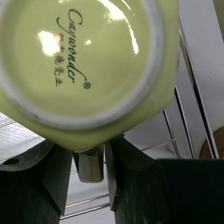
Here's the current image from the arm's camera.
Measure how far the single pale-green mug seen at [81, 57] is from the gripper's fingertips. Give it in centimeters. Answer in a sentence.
From the end effector fingertips to the single pale-green mug seen at [81, 57] it is 9.6 centimetres.

